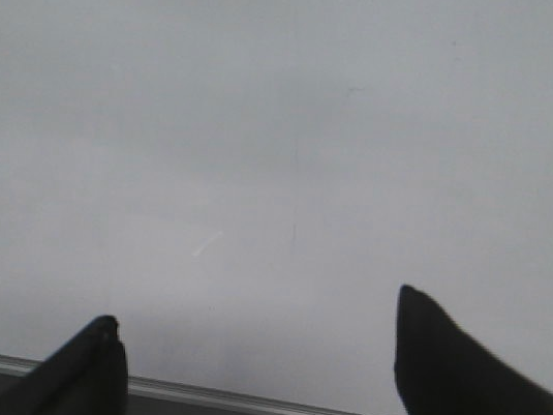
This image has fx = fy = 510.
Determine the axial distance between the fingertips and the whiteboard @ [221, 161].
0.20 meters
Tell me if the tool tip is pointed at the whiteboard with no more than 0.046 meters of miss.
yes
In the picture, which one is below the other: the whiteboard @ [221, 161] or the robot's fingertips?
the robot's fingertips
